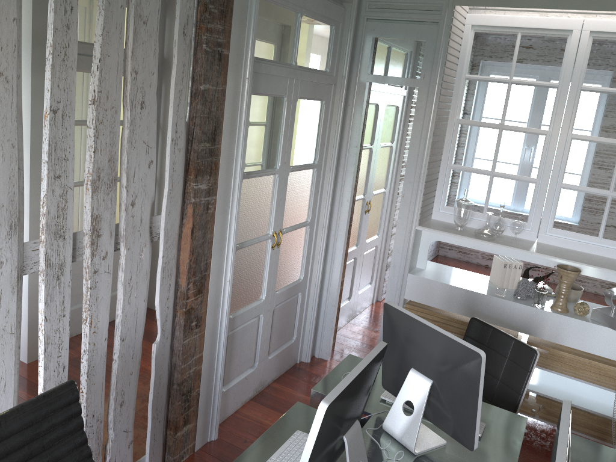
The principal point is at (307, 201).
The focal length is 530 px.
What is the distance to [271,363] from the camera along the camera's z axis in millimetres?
3671

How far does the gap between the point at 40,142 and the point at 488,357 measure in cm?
295

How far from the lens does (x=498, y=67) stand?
3.63m

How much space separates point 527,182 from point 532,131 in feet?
1.13

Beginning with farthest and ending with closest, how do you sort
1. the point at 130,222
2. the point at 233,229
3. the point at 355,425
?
the point at 233,229
the point at 130,222
the point at 355,425

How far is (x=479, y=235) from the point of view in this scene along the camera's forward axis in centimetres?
351

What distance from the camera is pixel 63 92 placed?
1.84 m

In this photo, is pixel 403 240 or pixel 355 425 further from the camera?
pixel 403 240

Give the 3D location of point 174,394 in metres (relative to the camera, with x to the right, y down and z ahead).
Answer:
(-0.68, 0.99, 2.72)

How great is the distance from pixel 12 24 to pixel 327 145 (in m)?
2.35

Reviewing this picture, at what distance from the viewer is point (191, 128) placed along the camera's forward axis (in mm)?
2453

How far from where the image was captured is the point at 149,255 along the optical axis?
238 centimetres

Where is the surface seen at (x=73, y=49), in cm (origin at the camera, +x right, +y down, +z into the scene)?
(-81, -52, 183)

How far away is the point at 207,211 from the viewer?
2613 mm

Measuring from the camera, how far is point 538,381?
3570 mm

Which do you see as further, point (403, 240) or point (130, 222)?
point (403, 240)

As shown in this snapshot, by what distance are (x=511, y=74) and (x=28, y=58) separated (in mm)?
3080

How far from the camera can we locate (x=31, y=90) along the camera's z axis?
10.6 ft

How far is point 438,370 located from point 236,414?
5.85 ft

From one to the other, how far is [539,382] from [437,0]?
2601mm

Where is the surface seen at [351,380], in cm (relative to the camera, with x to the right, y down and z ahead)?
(13, 52, 156)

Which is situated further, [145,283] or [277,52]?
[277,52]

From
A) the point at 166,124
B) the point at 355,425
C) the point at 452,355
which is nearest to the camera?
the point at 355,425
